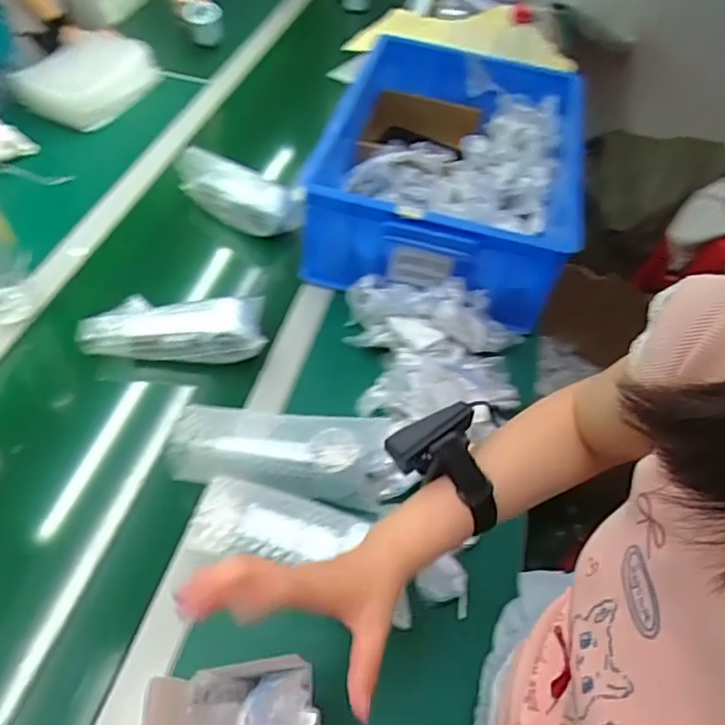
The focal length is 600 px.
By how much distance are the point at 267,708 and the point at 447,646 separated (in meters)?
0.256

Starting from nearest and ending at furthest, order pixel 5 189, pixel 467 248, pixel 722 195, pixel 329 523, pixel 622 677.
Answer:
pixel 622 677
pixel 329 523
pixel 467 248
pixel 5 189
pixel 722 195

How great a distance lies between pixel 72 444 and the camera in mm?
1004

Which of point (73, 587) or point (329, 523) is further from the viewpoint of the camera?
point (73, 587)

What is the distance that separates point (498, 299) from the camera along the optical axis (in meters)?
0.781

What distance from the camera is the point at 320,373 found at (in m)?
0.757

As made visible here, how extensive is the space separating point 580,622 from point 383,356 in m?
0.491

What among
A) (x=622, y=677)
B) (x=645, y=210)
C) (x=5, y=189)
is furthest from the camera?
(x=645, y=210)

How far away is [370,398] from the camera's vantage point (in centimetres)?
68.5

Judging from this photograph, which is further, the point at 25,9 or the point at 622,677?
the point at 25,9

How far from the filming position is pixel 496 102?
0.976 m

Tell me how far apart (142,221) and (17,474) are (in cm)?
45.3

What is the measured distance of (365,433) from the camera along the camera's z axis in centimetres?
62.6

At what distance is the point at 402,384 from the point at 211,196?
0.461m

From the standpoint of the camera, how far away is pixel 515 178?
2.932ft

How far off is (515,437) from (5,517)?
908 mm

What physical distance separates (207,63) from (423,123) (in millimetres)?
493

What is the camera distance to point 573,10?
4.498 ft

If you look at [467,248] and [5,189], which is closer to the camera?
[467,248]

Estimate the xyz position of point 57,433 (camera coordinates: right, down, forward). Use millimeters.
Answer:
(-493, 116, 965)

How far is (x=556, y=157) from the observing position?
2.940 ft

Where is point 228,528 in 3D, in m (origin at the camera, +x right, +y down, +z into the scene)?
(-0.125, 0.155, 0.554)

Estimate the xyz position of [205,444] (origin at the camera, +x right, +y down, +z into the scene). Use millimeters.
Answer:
(-156, 81, 590)
